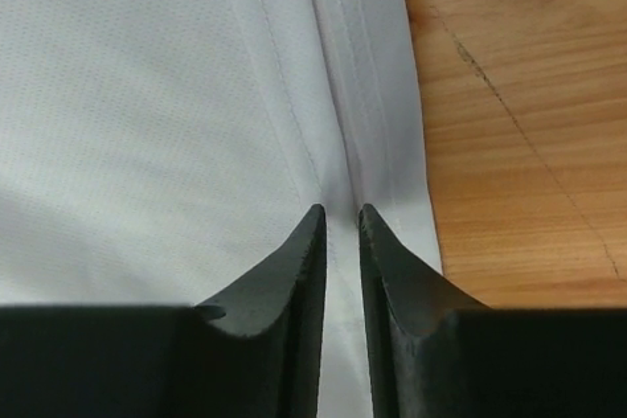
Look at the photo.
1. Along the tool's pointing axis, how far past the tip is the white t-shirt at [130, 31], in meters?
Around 0.019 m
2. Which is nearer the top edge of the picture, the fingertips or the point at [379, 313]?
The fingertips
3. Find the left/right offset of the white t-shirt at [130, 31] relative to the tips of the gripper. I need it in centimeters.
Left by 5.1 cm
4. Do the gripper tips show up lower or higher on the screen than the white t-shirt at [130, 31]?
Lower
